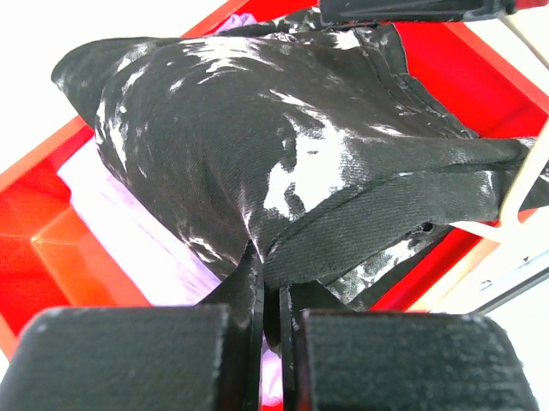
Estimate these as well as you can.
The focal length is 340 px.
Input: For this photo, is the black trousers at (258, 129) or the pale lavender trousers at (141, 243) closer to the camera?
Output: The black trousers
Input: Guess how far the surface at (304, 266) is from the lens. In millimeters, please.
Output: 94 millimeters
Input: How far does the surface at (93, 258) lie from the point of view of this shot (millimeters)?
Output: 290 millimeters
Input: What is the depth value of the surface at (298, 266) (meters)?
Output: 0.094 meters
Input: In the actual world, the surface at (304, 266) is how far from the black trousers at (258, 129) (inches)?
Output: 2.1 inches
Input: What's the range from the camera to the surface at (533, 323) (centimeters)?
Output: 28.3 centimeters
